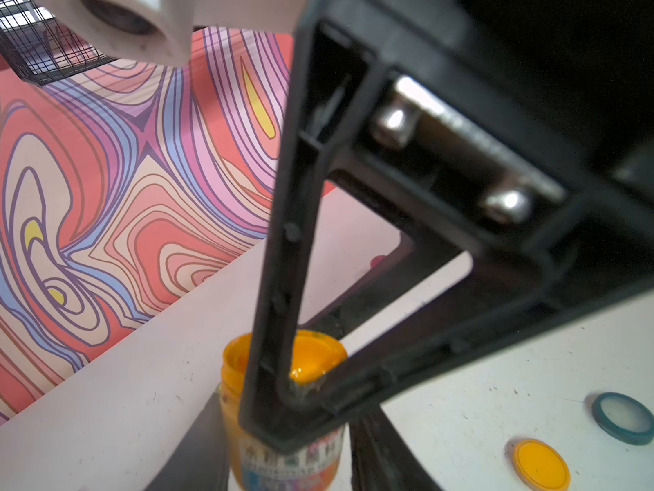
Query: What's the depth to the orange paint jar located at (x=290, y=467)? Report lengths in cm. Leave out the unit.
Result: 6.8
